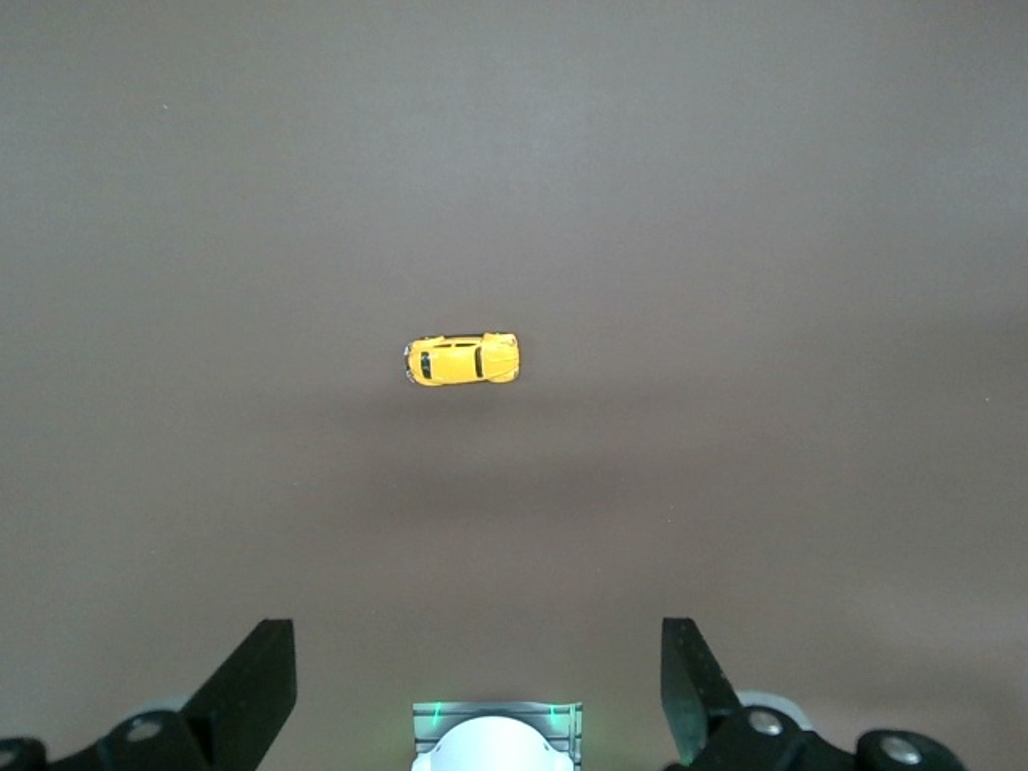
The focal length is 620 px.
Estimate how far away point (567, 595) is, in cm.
68.0
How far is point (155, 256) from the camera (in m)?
0.587
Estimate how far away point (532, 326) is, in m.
0.608
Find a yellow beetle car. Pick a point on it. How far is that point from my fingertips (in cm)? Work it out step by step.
Where the fingertips would meet: at (479, 627), depth ~ 16.4 cm
Yellow beetle car: at (444, 360), depth ~ 58.5 cm
Ahead = object depth - fingertip depth = 58.5 - 16.4 = 42.1 cm
Right of the fingertips ~ -6.0 cm
Down from the fingertips ~ -9.2 cm
Distance = sqrt(ahead**2 + right**2 + down**2) = sqrt(42.1**2 + (-6.0)**2 + (-9.2)**2) = 43.5 cm
